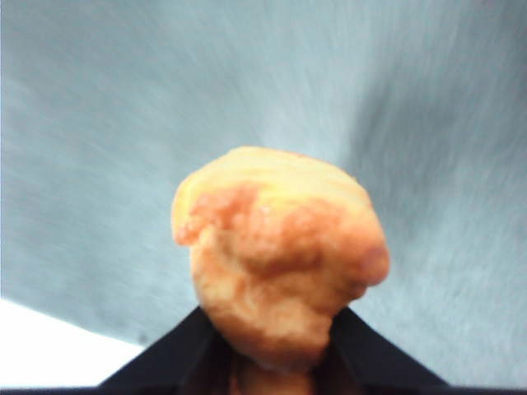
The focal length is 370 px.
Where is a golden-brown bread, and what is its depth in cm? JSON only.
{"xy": [282, 230], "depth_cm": 7.3}
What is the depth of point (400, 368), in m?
0.071
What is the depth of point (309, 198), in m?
0.078
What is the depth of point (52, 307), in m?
0.273
